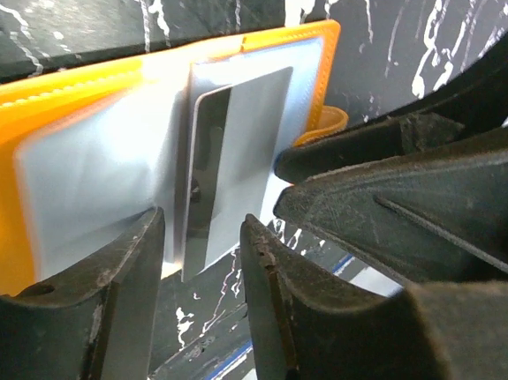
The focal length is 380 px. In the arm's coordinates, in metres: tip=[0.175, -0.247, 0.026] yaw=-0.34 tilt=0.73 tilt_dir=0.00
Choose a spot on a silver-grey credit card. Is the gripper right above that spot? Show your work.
Silver-grey credit card: pixel (239, 160)
Going straight down, the gripper lands at: (195, 214)
Error right in the picture ≈ 0.023 m
Error up in the picture ≈ 0.017 m
Picture right, in the arm's axes = (cos(yaw), sin(yaw)) = (cos(-0.34), sin(-0.34)) = (0.943, -0.333)
Picture up, in the arm's axes = (-sin(yaw), cos(yaw)) = (0.333, 0.943)
Move = error right × picture right + error up × picture up = 0.023 × (0.943, -0.333) + 0.017 × (0.333, 0.943) = (0.027, 0.008) m
Target = tip + move = (0.175, -0.247) + (0.027, 0.008) = (0.202, -0.239) m
Length of the move = √(0.027² + 0.008²) = 0.028 m
Lined up (within 0.02 m)? 0.028 ≥ 0.02, so no
